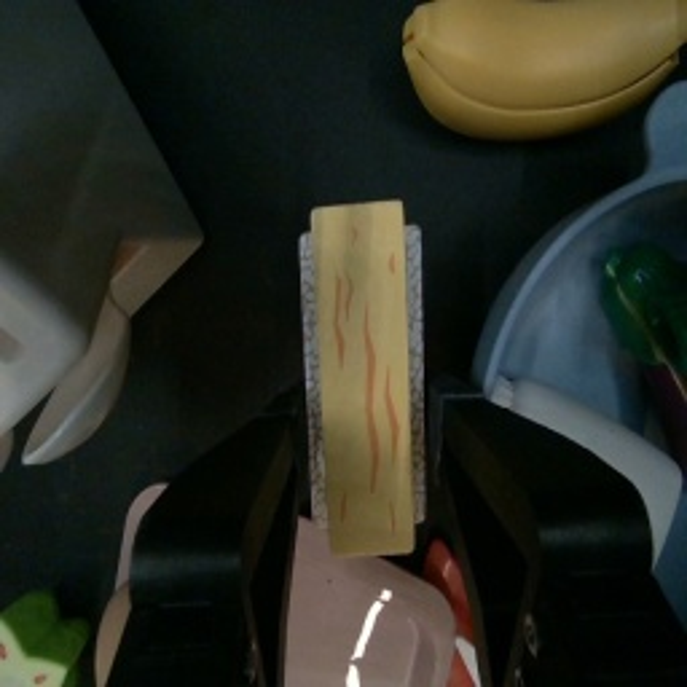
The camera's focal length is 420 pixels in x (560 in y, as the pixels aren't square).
What's the depth of the bluish bowl at (567, 301) in this frame? In mm, please. Return JSON.
Answer: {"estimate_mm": 161}
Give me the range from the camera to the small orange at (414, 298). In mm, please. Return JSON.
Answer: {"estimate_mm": null}
Say how far the point at (285, 84) is from the point at (127, 433). In mm, please. Return JSON.
Answer: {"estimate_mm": 130}
Any banana in view? Return JSON.
Answer: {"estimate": true}
